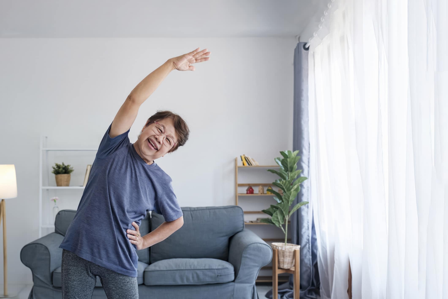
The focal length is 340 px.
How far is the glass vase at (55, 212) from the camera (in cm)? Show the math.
Endpoints: (56, 203), (53, 224)
Real span ≈ 23.4 cm
Span in pixels = √((56 − 53)² + (224 − 203)²) = 21 px
Distance = focal length × real span ÷ span in pixels = 340 × 23.4 ÷ 21 = 378.9 cm
